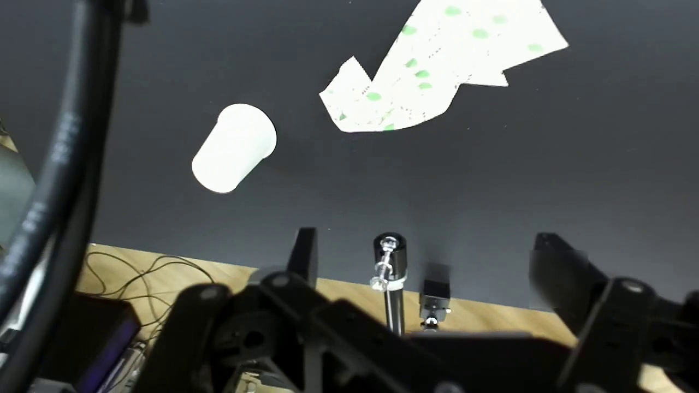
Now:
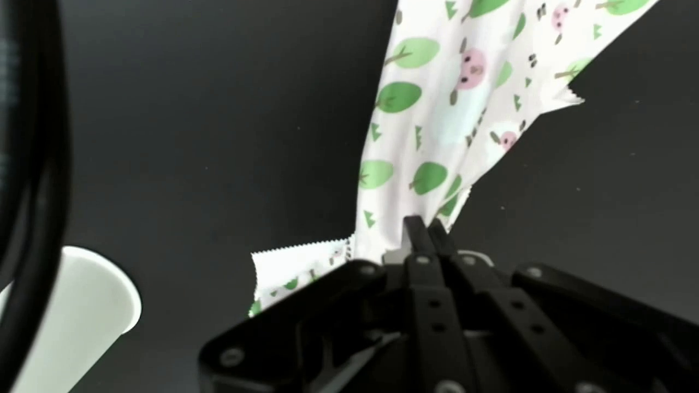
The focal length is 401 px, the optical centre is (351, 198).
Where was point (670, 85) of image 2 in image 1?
[553, 84]
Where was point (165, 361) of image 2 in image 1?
[276, 179]
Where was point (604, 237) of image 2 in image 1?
[515, 153]
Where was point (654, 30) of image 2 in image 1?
[549, 58]
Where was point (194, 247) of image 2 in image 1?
[313, 118]
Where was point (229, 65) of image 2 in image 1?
[357, 34]
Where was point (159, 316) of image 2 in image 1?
[282, 153]
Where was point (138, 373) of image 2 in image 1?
[259, 183]
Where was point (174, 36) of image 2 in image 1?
[337, 17]
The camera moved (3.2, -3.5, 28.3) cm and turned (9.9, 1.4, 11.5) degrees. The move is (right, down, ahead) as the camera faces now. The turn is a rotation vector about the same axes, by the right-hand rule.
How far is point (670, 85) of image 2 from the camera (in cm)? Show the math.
In image 1: (553, 84)
Lens distortion: small
Corrected for the turn = (553, 84) rotated by (-9.9, -1.4, -11.5) degrees = (515, 122)
Parallax in x = 515 - 670 = -155 px
Pixels from centre = 515 - 351 = 164 px
Depth = (focal length * move right - pixels from centre * move ahead) / parallax = (401 * 3.2 - 164 * 28.3) / (-155) = (1283.2 - 4641.2) / (-155) = -3358 / (-155) = 21.7 cm
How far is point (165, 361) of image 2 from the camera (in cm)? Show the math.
In image 1: (276, 179)
Lens distortion: small
Corrected for the turn = (276, 179) rotated by (-9.9, -1.4, -11.5) degrees = (270, 265)
Parallax in x = 270 - 165 = 105 px
Pixels from centre = 270 - 351 = -81 px
Depth = (focal length * move right - pixels from centre * move ahead) / parallax = (401 * 3.2 - (-81) * 28.3) / 105 = (1283.2 - (-2292.3)) / 105 = 3575.5 / 105 = 34.1 cm
